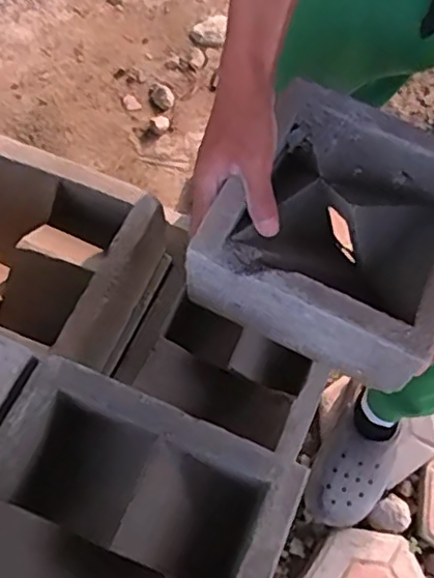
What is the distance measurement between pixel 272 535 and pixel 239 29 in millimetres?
355

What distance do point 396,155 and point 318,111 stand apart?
3.07 inches

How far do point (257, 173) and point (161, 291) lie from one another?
0.236 m

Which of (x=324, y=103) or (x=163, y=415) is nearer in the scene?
(x=163, y=415)

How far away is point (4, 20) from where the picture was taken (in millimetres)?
1466

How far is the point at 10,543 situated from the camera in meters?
0.407

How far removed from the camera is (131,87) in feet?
4.681

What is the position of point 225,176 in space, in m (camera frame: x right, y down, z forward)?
(0.007, -0.089, 0.503)

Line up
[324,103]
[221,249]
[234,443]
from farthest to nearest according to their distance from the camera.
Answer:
1. [324,103]
2. [221,249]
3. [234,443]

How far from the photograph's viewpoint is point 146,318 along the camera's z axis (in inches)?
26.31

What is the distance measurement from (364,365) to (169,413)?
0.558ft

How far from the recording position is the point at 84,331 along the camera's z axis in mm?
556

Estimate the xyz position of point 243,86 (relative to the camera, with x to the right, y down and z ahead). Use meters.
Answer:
(0.021, -0.151, 0.471)

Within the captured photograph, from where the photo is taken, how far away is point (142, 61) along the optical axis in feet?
4.781

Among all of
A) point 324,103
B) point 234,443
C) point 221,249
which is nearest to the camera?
point 234,443

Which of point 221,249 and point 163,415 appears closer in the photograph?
point 163,415

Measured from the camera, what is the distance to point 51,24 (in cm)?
147.4

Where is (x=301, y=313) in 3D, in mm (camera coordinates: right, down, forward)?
(66, 19, 482)

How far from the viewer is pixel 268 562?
0.395m

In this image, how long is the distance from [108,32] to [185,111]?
285mm

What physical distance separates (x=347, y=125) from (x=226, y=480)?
1.029ft

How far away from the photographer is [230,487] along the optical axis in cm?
46.3
